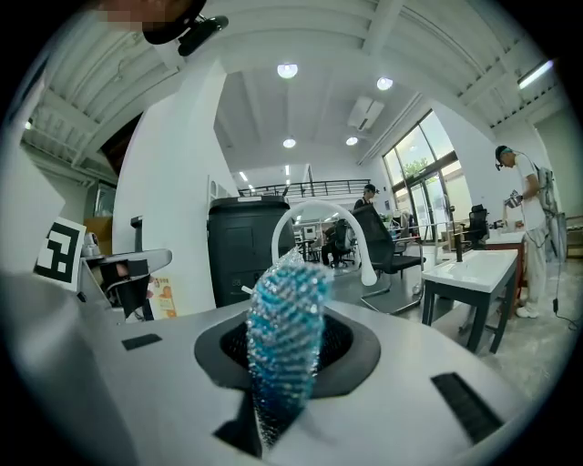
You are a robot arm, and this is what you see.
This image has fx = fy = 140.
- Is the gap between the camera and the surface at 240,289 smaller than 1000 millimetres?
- yep
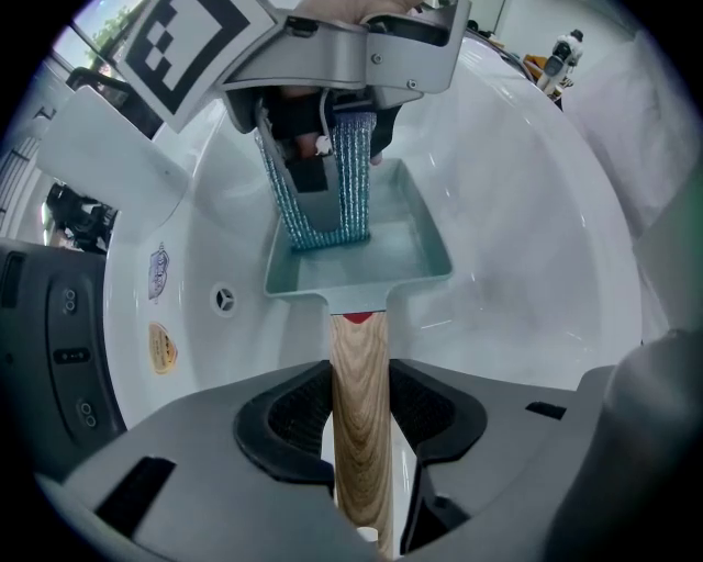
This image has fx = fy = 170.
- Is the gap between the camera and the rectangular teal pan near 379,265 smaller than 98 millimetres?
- nope
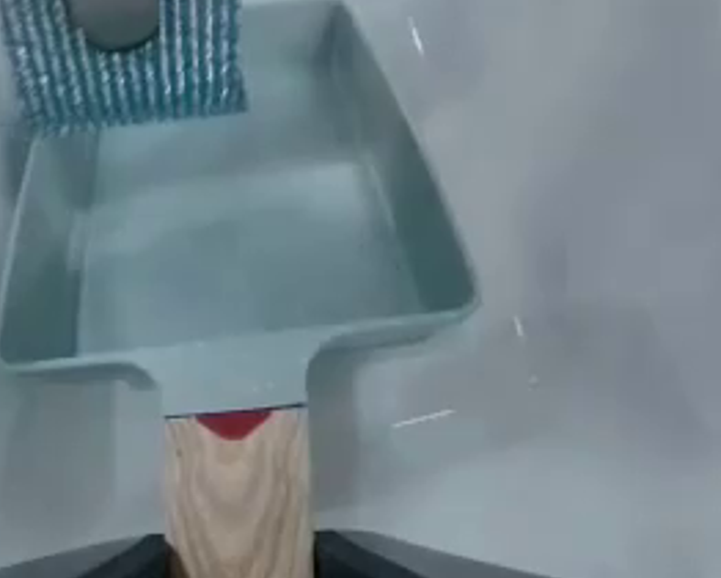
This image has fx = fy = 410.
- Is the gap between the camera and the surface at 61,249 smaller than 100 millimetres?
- nope
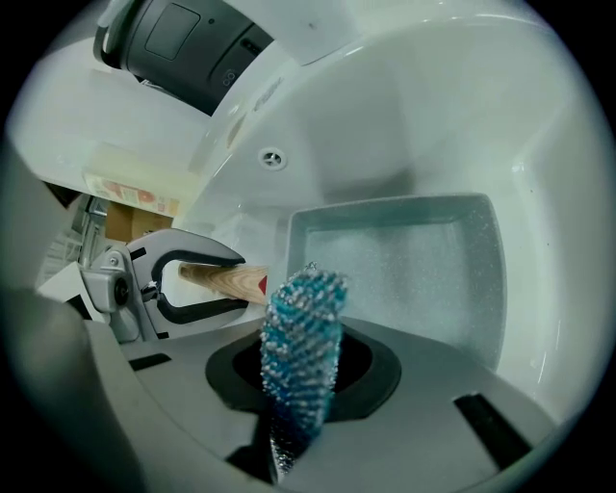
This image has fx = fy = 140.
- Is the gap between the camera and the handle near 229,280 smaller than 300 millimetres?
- yep
